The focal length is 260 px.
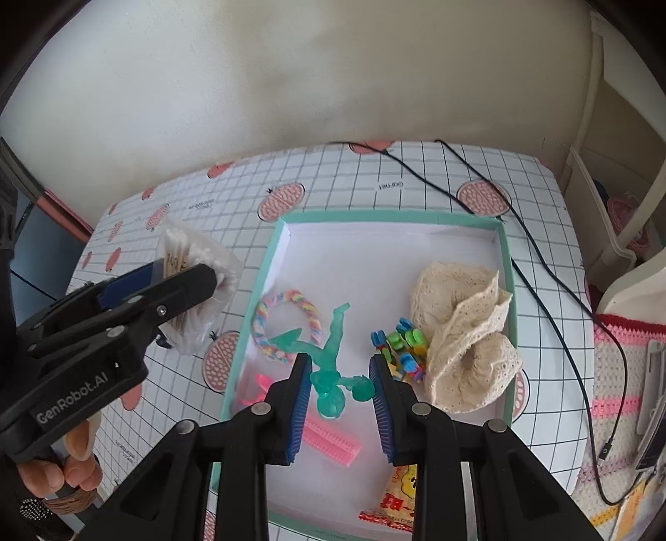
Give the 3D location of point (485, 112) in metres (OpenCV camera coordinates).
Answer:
(0.234, -0.287, 0.277)

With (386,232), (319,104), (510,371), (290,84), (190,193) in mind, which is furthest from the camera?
(190,193)

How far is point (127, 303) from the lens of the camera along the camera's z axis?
0.08 metres

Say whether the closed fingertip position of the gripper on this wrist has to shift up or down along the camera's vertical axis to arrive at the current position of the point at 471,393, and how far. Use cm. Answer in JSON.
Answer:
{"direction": "down", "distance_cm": 3.4}

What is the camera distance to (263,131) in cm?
41.9

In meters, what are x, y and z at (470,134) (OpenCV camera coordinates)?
(0.224, -0.268, 0.327)

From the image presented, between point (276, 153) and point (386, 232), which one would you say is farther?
point (276, 153)

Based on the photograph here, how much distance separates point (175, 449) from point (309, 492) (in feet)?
0.58

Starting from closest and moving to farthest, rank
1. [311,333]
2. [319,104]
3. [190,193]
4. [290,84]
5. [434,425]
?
1. [434,425]
2. [311,333]
3. [290,84]
4. [319,104]
5. [190,193]

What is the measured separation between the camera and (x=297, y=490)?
0.567ft

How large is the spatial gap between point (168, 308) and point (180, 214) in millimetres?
399

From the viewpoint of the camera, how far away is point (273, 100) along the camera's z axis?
34.8 centimetres

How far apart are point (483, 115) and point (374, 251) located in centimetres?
31.5

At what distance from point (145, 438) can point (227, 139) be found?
0.57 meters

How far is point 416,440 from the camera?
0.07 meters

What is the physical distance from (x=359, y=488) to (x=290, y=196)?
338 millimetres

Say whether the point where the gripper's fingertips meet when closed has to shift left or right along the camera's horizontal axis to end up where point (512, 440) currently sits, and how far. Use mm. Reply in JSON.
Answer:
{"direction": "right", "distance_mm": 50}

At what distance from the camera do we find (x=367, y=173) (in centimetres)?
30.3

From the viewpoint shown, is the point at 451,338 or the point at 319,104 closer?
the point at 451,338

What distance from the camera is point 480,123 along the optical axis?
0.984 ft

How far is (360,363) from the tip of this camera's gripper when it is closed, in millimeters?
83

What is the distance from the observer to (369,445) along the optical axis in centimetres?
17.7

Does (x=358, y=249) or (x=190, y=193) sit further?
(x=190, y=193)

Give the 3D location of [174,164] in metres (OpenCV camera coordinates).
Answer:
(-0.440, -0.349, 0.519)

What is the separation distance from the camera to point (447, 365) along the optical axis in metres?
0.15

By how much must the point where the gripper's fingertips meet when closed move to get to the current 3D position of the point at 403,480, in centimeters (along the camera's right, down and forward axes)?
(4.5, 9.4, 1.1)

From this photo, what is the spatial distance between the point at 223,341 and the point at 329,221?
0.563 feet
